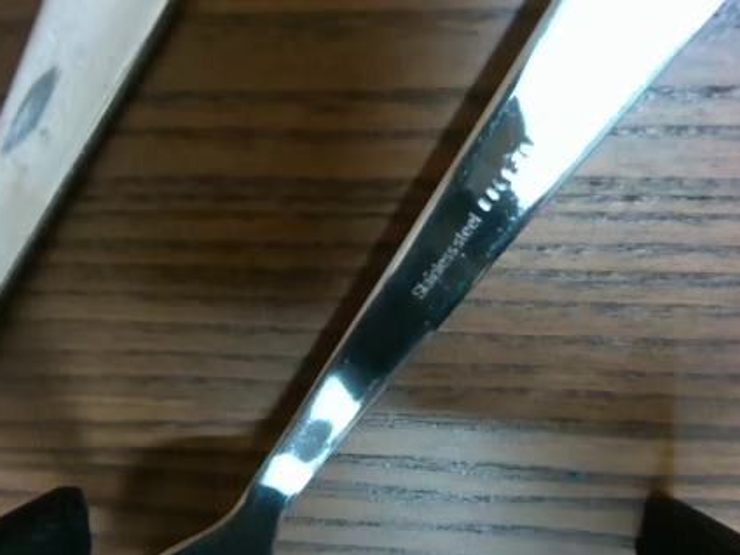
distance from camera to the shiny metal utensil handle at [84, 46] ... 3in.
tool-frame planar fingertip move to the shiny metal utensil handle at [84, 46] ... Left 1in, up 3in.
